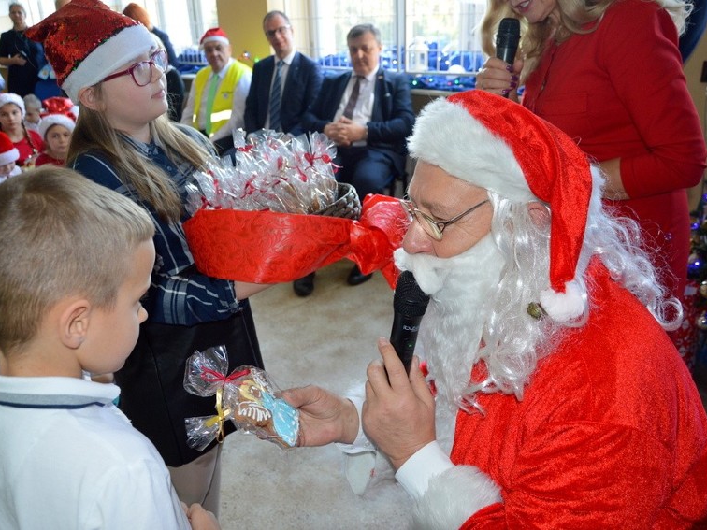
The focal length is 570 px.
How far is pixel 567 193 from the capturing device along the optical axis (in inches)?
45.8

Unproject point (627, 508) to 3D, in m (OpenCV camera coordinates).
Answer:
(0.50, 0.44, 1.06)

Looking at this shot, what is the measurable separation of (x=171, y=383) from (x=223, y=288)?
1.17ft

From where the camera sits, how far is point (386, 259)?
5.13 ft

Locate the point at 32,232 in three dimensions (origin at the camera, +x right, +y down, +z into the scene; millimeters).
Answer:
(-564, -57, 991)

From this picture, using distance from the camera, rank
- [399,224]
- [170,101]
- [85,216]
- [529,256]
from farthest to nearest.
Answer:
[170,101]
[399,224]
[529,256]
[85,216]

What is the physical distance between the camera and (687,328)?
3114mm

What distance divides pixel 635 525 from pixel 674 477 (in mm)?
237

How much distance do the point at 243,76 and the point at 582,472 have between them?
5.93 meters

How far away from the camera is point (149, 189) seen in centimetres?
160

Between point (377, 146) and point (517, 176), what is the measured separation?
3.97m

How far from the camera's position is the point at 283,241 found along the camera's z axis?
139cm

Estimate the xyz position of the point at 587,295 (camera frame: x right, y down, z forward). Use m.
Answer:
(0.49, 0.06, 1.22)

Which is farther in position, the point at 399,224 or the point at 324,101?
the point at 324,101

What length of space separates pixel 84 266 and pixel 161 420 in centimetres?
84

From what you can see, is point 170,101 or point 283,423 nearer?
point 283,423

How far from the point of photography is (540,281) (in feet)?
4.04

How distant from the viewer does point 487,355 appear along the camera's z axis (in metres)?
1.28

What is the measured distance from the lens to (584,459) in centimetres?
108

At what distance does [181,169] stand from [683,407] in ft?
4.89

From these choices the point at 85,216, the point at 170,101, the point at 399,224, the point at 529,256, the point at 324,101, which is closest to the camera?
the point at 85,216

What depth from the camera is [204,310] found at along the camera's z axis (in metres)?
1.60

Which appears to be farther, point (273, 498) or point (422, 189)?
point (273, 498)
